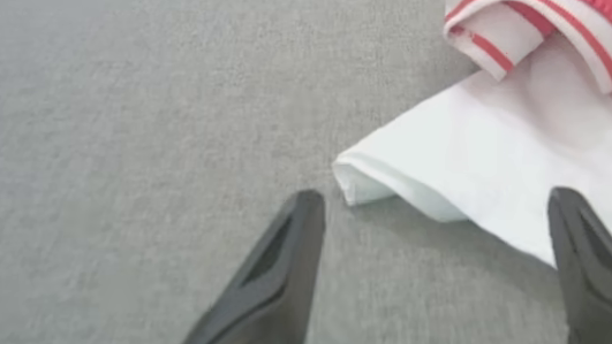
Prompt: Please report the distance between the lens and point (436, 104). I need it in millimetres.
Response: 191 mm

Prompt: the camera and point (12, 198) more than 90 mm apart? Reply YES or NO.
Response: YES

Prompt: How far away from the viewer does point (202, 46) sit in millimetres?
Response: 279 mm

